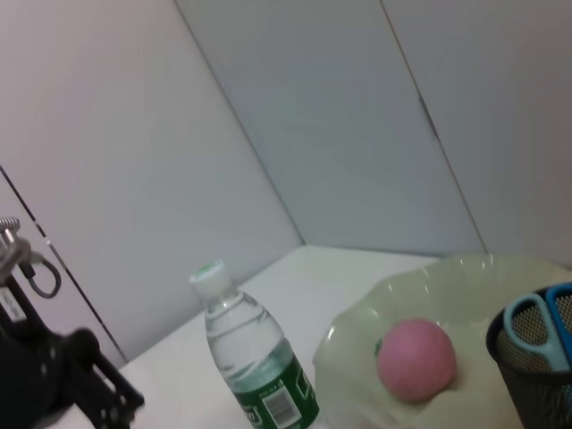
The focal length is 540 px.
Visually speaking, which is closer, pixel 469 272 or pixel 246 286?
pixel 469 272

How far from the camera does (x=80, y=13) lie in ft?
2.652

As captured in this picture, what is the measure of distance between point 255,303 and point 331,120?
1.106 ft

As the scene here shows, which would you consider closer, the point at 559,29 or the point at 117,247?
the point at 559,29

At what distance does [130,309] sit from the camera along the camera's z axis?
2.834 ft

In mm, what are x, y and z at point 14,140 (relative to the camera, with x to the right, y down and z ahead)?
(-398, -108, 786)

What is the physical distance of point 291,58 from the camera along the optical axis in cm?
70.0

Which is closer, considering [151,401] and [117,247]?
[151,401]

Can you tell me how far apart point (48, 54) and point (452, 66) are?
586mm

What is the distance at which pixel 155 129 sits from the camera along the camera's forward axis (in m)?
0.859

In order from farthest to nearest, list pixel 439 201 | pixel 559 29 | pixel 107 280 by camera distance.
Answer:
1. pixel 107 280
2. pixel 439 201
3. pixel 559 29

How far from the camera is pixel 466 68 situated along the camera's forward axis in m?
0.501

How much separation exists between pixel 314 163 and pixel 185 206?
235 mm

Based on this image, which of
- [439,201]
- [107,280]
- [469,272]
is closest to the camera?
[469,272]

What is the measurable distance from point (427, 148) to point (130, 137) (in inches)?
18.68

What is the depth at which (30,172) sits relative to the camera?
2.613 ft

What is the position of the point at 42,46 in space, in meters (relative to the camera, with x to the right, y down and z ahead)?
(-0.361, -0.245, 0.792)

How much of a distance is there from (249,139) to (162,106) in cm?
15.0

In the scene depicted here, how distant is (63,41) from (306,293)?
511 mm

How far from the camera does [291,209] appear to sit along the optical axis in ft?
3.040

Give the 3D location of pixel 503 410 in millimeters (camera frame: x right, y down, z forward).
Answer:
(141, 129, 363)

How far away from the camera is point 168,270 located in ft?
2.892

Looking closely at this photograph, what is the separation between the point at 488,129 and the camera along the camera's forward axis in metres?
0.517
